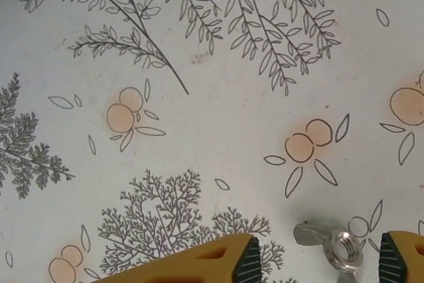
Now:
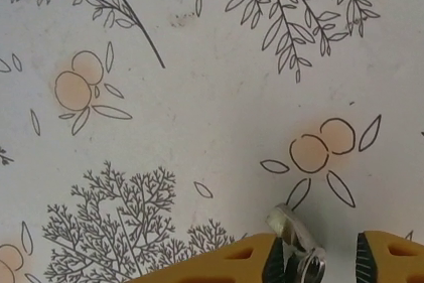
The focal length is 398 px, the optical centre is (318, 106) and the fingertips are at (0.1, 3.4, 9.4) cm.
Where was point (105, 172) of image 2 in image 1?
[146, 178]
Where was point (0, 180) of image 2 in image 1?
[64, 193]
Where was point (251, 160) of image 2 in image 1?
[256, 157]
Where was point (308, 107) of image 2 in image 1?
[296, 113]
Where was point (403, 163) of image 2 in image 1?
[369, 148]
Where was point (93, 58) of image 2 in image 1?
[135, 92]
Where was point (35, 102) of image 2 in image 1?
[92, 129]
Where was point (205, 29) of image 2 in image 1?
[217, 63]
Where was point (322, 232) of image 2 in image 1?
[315, 208]
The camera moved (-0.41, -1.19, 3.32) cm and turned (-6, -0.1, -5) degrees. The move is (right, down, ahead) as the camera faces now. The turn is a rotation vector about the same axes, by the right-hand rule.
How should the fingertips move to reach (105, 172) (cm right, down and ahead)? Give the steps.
In image 1: (146, 178)
Lens distortion: small
Without the rotation = (146, 178) rotated by (6, 0.1, 5) degrees = (145, 121)
Parallax in y = 121 - 172 = -51 px
Pixels from centre = 121 - 106 = 15 px
Depth = (focal length * move down - pixels from centre * move ahead) / parallax = (398 * (-1.19) - 15 * 3.32) / (-51) = (-473.62 - 49.8) / (-51) = -523.42 / (-51) = 10.3 cm
Right of the camera = (x - centre x) * depth / focal length = (105 - 318) * 10.3 / 398 = -5.5 cm
Down from the camera = (y - centre y) * depth / focal length = (172 - 106) * 10.3 / 398 = 1.7 cm
Offset = (right, down, depth) - fingertips = (-5.5, 1.7, 10.3) - (0.1, 3.4, 9.4) = (-5.6, -1.7, 0.9) cm
Between the fingers? no
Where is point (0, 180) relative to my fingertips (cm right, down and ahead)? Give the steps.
In image 1: (64, 193)
Lens distortion: small
Without the rotation = (64, 193) rotated by (6, 0.1, 5) degrees = (64, 128)
Parallax in x = 64 - 0 = 64 px
Pixels from centre = 64 - 318 = -254 px
Depth = (focal length * move right - pixels from centre * move ahead) / parallax = (398 * (-0.41) - (-254) * 3.32) / 64 = (-163.18 - (-843.28)) / 64 = 680.1 / 64 = 10.6 cm
Right of the camera = (x - centre x) * depth / focal length = (0 - 318) * 10.6 / 398 = -8.5 cm
Down from the camera = (y - centre y) * depth / focal length = (180 - 106) * 10.6 / 398 = 2.0 cm
Offset = (right, down, depth) - fingertips = (-8.5, 2.0, 10.6) - (0.1, 3.4, 9.4) = (-8.6, -1.4, 1.2) cm
Between the fingers? no
